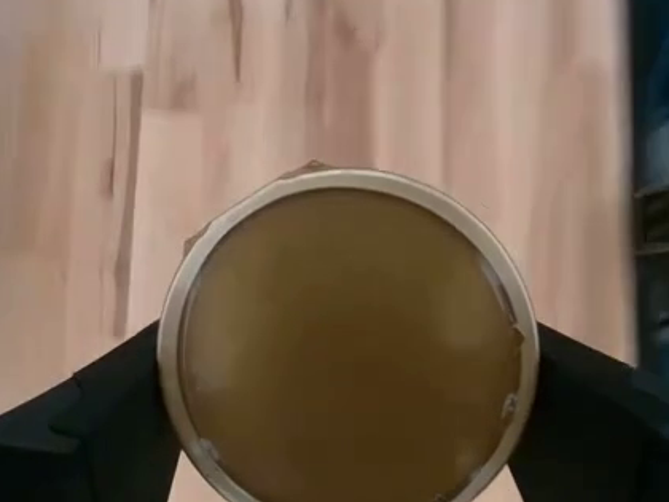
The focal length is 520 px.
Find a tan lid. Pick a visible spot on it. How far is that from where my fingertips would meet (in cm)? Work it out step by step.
Where the fingertips would meet: at (329, 336), depth: about 11.0 cm
Tan lid: at (349, 351), depth: about 7.7 cm
Forward = object depth - fingertip depth = 7.7 - 11.0 = -3.3 cm
Right of the fingertips: about 0.0 cm
Down from the fingertips: about -0.3 cm
Distance = sqrt(forward^2 + right^2 + down^2) = sqrt((-3.3)^2 + 0.0^2 + (-0.3)^2) = 3.3 cm
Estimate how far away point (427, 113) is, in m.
0.388
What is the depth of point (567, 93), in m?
0.395
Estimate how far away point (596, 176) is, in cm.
38.9
